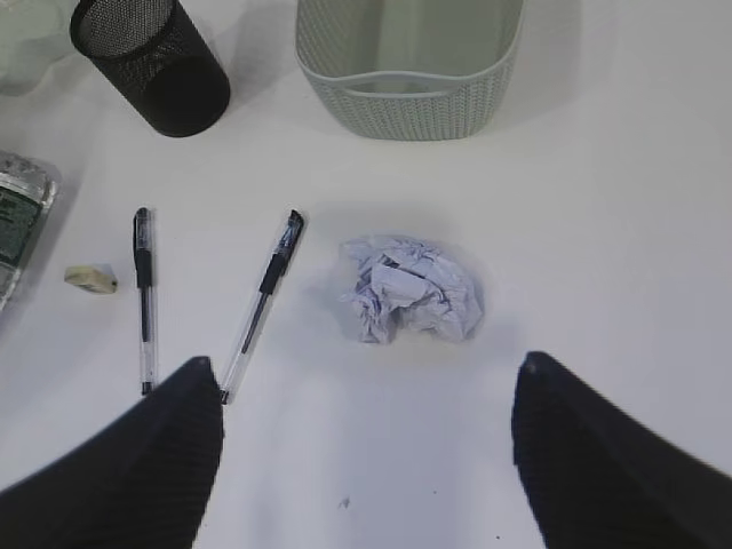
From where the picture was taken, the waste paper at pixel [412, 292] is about 0.35 m away.
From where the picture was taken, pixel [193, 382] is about 0.10 m away.
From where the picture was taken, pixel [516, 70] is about 0.45 m away.
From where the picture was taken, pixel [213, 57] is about 0.47 m away.
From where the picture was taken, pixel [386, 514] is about 0.35 m away.
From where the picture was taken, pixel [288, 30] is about 0.51 m away.
